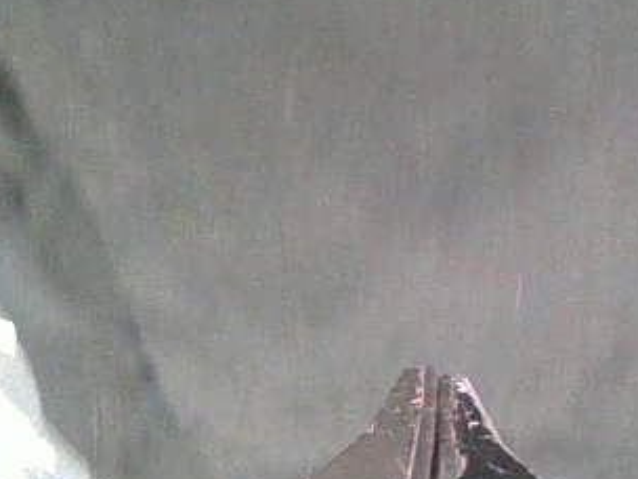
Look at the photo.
Give an estimate of the distance between the surface at (64, 263) and the surface at (450, 248).
A: 6.9 inches B: 4.8 inches
=> B
Depth estimate for the surface at (95, 368), please.
A: 11.3 inches B: 20.0 inches C: 35.2 inches
=> A
Is it the surface at (450, 248) or the surface at (64, 263) that's closer to the camera?
A: the surface at (450, 248) B: the surface at (64, 263)
=> A
If you measured straight from the surface at (181, 358) to the surface at (261, 110) with a ruler, what would you get?
A: 12.9 inches B: 3.7 inches C: 2.0 inches D: 6.9 inches
=> B
Answer this for the image: the surface at (555, 183) closer to the camera than the surface at (231, 471)?
A: Yes B: No
=> A
The surface at (181, 358): less than 20 inches from camera?
A: Yes B: No
=> A
Tell me how far into the scene the surface at (261, 110) sits, measured from the camera.
A: 8.9 inches B: 2.2 inches C: 4.4 inches
=> A
